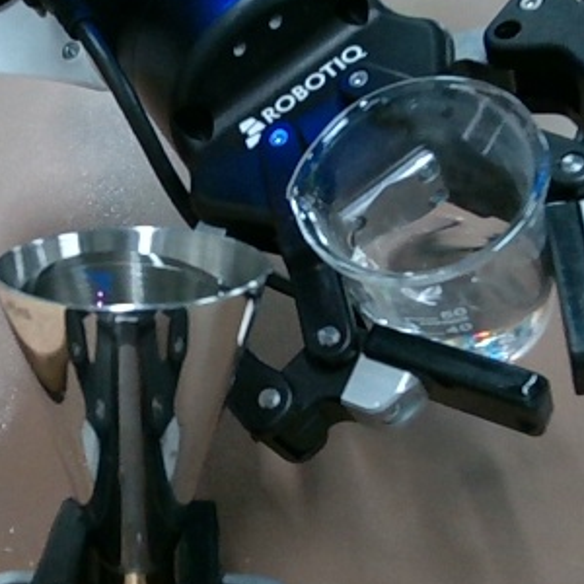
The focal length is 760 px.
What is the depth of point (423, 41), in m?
0.196
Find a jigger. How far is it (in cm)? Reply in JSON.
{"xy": [129, 318], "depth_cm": 10.6}
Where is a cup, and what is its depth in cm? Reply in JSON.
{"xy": [419, 191], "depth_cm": 19.1}
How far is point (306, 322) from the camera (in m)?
0.188
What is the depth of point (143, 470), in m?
0.118
